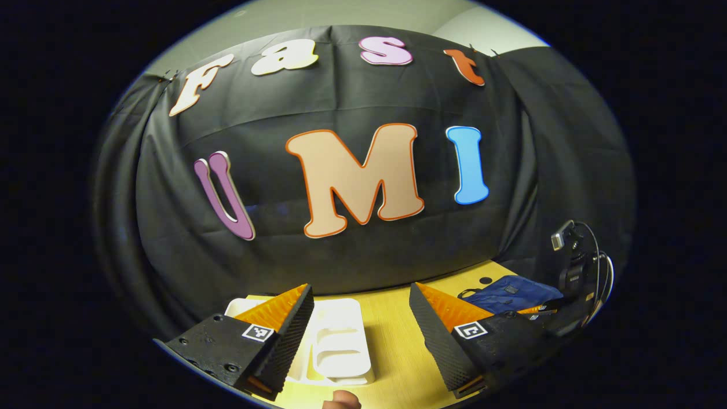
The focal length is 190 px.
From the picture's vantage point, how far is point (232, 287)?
1.659ft

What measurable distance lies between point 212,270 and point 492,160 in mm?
1138

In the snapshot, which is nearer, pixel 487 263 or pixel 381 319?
pixel 381 319

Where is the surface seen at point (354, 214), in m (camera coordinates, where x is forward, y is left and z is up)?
(0.493, 0.023, -0.031)

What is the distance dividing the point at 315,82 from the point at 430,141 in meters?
0.395

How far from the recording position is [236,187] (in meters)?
0.427

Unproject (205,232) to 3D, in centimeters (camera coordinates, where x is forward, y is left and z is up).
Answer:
(45.3, 53.3, -10.5)

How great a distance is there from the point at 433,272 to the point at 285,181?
0.594 meters

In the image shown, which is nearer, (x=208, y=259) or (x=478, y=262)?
(x=208, y=259)

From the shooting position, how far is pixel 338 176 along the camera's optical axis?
1.510 feet

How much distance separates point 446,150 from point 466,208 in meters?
0.228

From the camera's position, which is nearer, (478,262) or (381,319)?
(381,319)

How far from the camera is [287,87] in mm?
406

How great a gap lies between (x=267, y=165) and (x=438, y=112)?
0.541m

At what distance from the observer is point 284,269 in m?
0.518

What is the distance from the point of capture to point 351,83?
1.430ft

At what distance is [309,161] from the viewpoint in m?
0.442

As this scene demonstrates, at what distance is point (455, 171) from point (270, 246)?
24.73 inches

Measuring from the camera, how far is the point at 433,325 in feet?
0.249

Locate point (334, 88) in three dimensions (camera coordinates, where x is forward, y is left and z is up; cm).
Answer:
(43.0, 8.1, 37.6)

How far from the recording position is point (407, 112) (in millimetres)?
471
